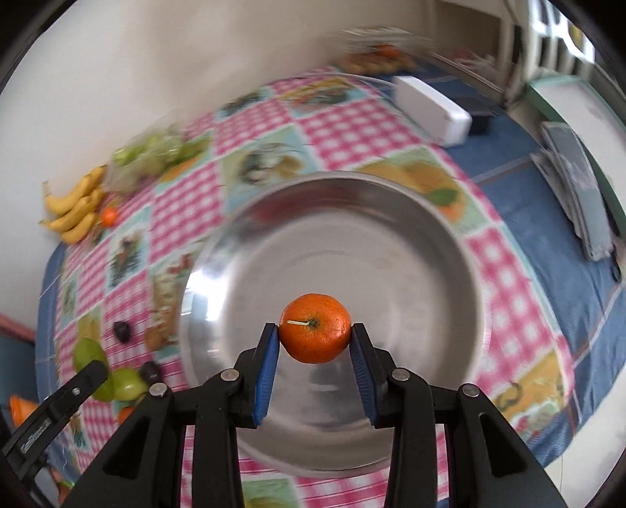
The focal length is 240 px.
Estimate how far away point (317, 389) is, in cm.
16.5
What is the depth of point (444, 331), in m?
0.152
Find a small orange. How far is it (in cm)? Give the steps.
Location: (313, 327)
Edge pixels: (279, 328), (350, 328)
Size in pixels = 350 - 279 = 71 px
Real size ≈ 3.6 cm
Depth = focal length * real size / size in pixels = 240 * 3.6 / 71 = 12.2 cm
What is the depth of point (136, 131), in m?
0.344
